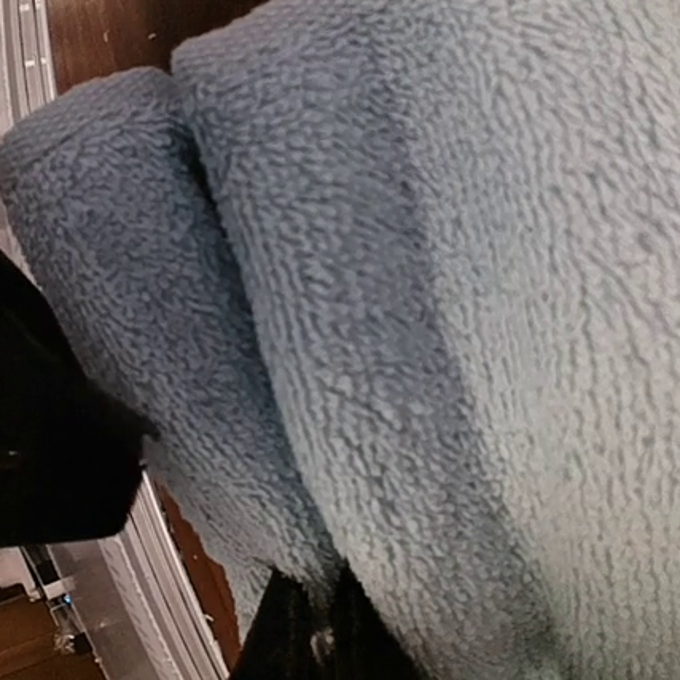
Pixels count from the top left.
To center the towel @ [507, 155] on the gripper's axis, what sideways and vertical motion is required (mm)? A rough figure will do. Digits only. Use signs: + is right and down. [18, -79]
